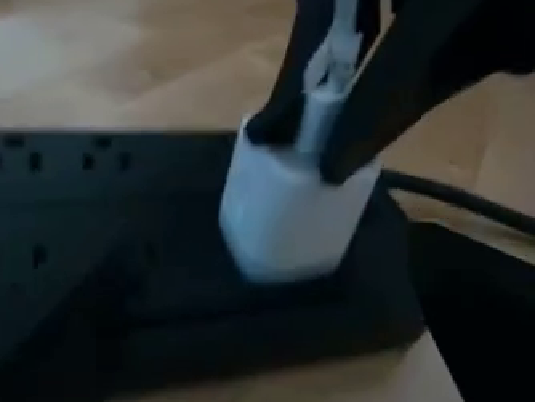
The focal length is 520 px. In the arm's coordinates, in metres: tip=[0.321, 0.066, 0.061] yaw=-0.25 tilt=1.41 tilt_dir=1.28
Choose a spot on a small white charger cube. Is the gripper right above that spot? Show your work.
Small white charger cube: at (285, 207)
Going straight down, the gripper lands: below the image
Error right in the image: about 0.014 m
Error up in the image: about 0.044 m
Image right, in the arm's axes = (cos(yaw), sin(yaw)) = (cos(-0.25), sin(-0.25)) = (0.969, -0.247)
Image up, in the arm's axes = (-sin(yaw), cos(yaw)) = (0.247, 0.969)
Move = error right * image right + error up * image up = 0.014 * (0.969, -0.247) + 0.044 * (0.247, 0.969) = (0.024, 0.039) m
Target = tip + move = (0.321, 0.066) + (0.024, 0.039) = (0.345, 0.105) m
Length of the move = sqrt(0.024^2 + 0.039^2) = 0.046 m
Lined up (within 0.02 m)? 0.046 >= 0.02, so no
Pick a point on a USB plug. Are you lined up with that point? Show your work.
USB plug: at (322, 100)
Going straight down, the gripper lands: below the image
Error right in the image: about 0.016 m
Error up in the image: about 0.051 m
Image right, in the arm's axes = (cos(yaw), sin(yaw)) = (cos(-0.25), sin(-0.25)) = (0.969, -0.247)
Image up, in the arm's axes = (-sin(yaw), cos(yaw)) = (0.247, 0.969)
Move = error right * image right + error up * image up = 0.016 * (0.969, -0.247) + 0.051 * (0.247, 0.969) = (0.028, 0.045) m
Target = tip + move = (0.321, 0.066) + (0.028, 0.045) = (0.349, 0.111) m
Length of the move = sqrt(0.028^2 + 0.045^2) = 0.053 m
Lined up (within 0.02 m)? 0.053 >= 0.02, so no
